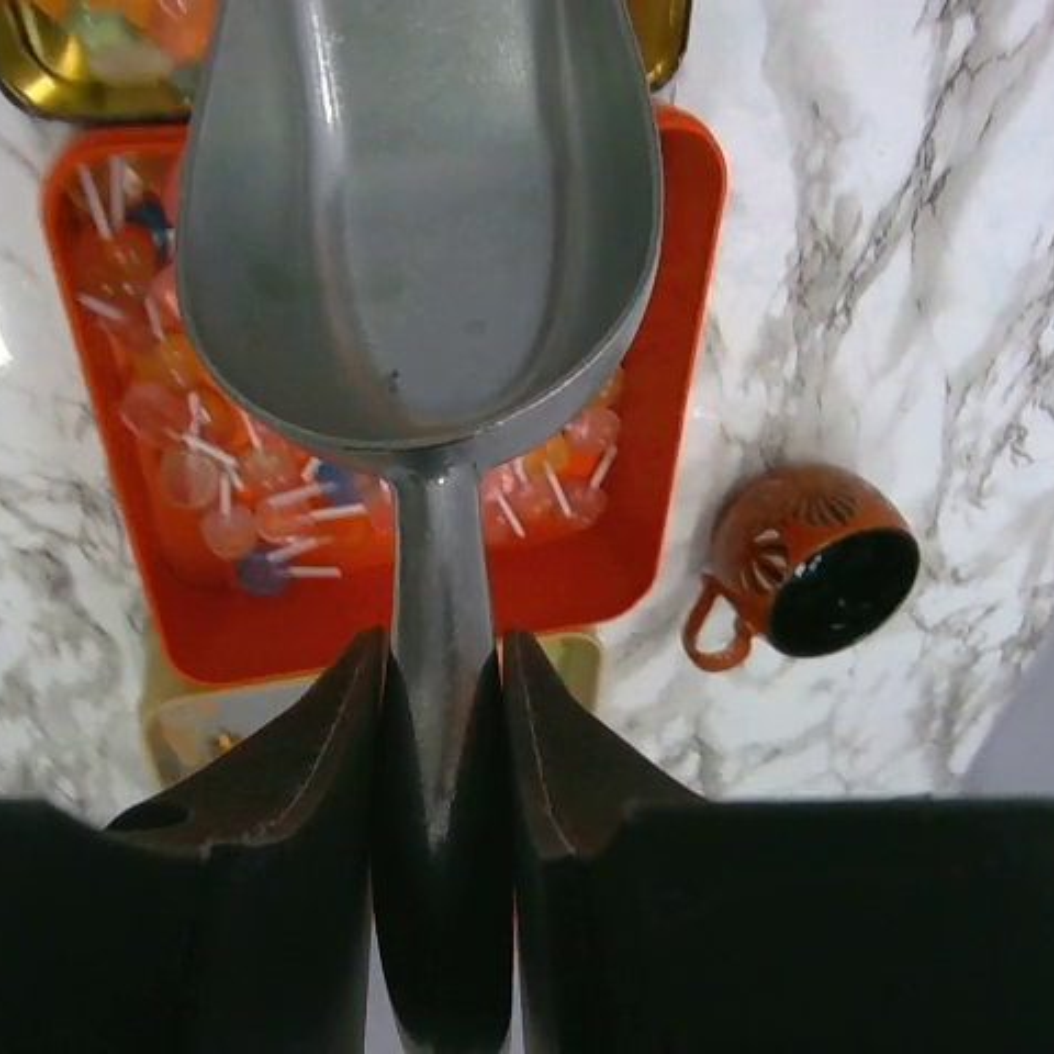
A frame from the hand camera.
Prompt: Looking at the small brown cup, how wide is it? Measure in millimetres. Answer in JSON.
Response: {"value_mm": 90}

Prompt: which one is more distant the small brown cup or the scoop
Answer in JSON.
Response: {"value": "small brown cup"}

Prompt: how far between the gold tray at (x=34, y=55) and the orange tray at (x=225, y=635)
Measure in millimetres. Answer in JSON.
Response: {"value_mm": 196}

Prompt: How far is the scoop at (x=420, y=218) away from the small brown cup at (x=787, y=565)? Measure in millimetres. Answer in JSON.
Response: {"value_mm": 245}

